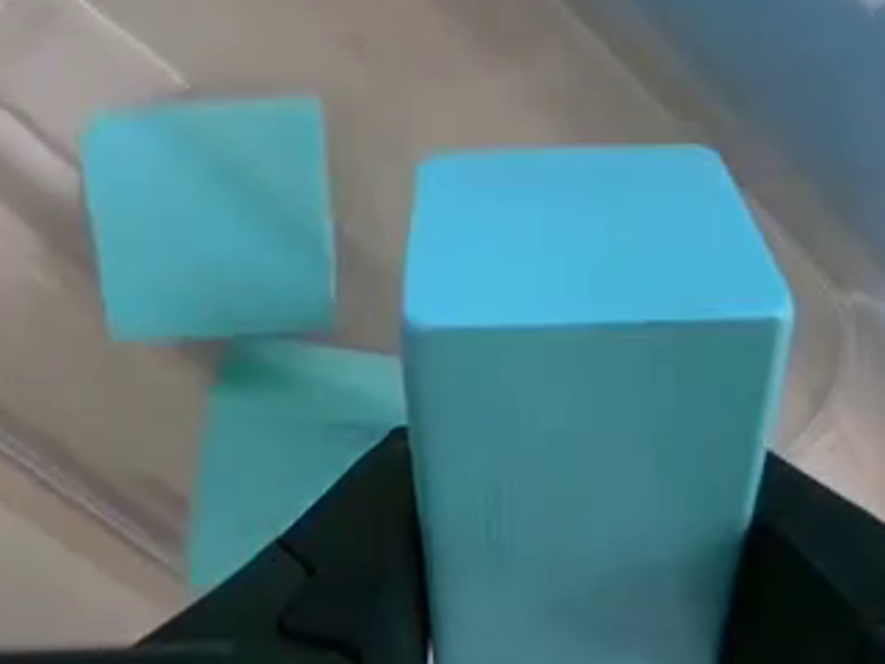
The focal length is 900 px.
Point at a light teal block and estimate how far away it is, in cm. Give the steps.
Position in the image: (199, 169)
Edges: (91, 227), (330, 211)
Apparent size = √((330 - 91)² + (227 - 211)²) = 240 px
Physical size ≈ 3.0 cm
Distance = focal length · physical size / apparent size = 900 · 3.0 / 240 = 11.2 cm
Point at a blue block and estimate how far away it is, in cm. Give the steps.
Position in the image: (599, 298)
Edges: (414, 454), (764, 444)
Apparent size = √((764 - 414)² + (454 - 444)²) = 350 px
Physical size ≈ 2.9 cm
Distance = focal length · physical size / apparent size = 900 · 2.9 / 350 = 7.5 cm
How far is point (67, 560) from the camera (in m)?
0.170
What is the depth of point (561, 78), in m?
0.154
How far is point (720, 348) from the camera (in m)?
0.070
